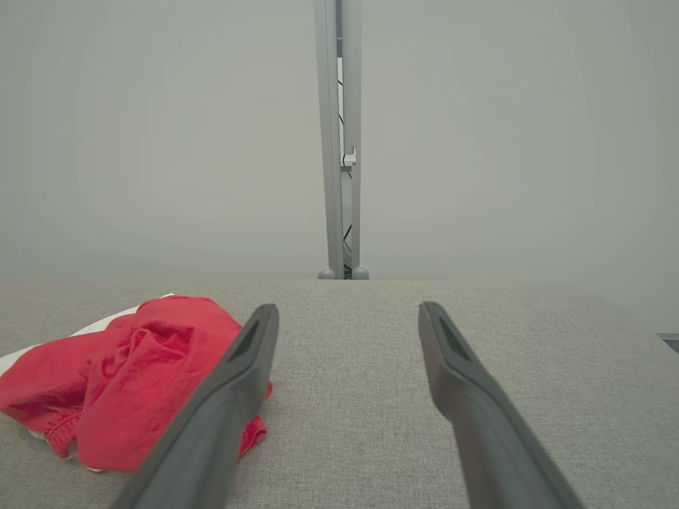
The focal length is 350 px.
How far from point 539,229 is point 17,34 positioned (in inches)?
41.59

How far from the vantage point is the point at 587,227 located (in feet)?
2.335

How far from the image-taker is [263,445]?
0.241m

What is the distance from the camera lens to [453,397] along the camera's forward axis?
0.258 ft

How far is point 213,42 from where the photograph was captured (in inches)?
24.84

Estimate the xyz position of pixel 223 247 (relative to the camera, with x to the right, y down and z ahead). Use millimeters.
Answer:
(-257, -16, 780)

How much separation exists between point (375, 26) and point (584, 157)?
1.483ft

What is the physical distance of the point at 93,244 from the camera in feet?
2.582

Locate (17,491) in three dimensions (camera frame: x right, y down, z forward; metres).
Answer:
(-0.216, 0.158, 0.213)

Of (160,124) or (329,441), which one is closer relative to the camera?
(329,441)

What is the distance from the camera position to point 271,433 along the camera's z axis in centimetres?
25.0

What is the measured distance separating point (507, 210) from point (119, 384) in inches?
28.27

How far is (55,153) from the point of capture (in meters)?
0.711

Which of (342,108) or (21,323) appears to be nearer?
(21,323)

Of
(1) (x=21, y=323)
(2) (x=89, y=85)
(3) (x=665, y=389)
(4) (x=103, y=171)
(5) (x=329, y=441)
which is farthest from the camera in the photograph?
(4) (x=103, y=171)

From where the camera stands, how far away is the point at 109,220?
2.507 feet

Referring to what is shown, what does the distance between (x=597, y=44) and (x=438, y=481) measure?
0.726 meters
